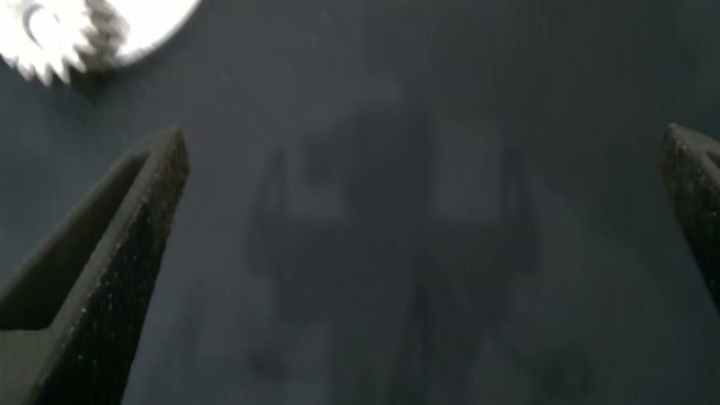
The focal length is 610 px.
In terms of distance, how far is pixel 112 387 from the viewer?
0.092 meters

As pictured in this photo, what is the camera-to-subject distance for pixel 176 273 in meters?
0.291

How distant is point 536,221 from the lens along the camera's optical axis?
0.279m

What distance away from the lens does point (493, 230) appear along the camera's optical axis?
0.922ft

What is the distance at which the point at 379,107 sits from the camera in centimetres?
27.5

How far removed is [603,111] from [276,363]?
192 mm

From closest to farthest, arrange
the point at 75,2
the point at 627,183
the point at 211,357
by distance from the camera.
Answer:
the point at 75,2 < the point at 627,183 < the point at 211,357

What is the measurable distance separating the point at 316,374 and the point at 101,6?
19.5 centimetres

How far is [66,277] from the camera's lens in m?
0.090

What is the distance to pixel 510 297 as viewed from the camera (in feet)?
0.936

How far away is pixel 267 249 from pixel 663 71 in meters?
0.198

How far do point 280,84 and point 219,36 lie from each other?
0.036 m

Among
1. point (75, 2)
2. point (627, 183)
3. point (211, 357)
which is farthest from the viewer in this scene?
point (211, 357)

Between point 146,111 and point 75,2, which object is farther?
point 146,111

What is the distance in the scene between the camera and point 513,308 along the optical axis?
11.26 inches

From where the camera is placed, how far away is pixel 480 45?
26.9 cm

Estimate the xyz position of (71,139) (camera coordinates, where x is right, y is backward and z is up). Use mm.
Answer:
(-135, -283, 30)

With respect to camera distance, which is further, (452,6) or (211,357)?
(211,357)

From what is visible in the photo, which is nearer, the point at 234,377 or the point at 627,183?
the point at 627,183

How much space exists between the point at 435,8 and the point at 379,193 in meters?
0.087

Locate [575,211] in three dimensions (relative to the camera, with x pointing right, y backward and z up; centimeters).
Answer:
(9.9, -27.8, -0.4)

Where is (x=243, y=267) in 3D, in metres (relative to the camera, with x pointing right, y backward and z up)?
(-0.055, -0.289, -0.031)

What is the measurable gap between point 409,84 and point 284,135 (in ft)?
0.202
